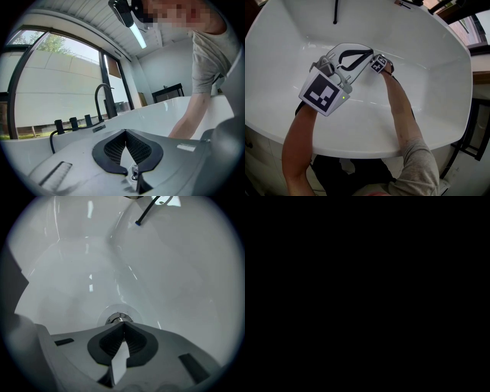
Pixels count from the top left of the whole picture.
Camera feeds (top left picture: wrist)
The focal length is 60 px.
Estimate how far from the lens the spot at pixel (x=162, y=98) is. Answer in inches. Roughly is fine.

Roughly 68 in.

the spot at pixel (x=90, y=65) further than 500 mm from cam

Yes

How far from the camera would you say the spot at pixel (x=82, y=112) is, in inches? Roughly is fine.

30 in or so.

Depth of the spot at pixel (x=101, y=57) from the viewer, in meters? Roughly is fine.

Roughly 1.36 m from the viewpoint.

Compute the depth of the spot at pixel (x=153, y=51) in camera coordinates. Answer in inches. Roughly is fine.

Depth: 79 in.

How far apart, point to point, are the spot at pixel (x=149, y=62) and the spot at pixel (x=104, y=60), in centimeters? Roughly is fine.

Straight line: 185 cm.

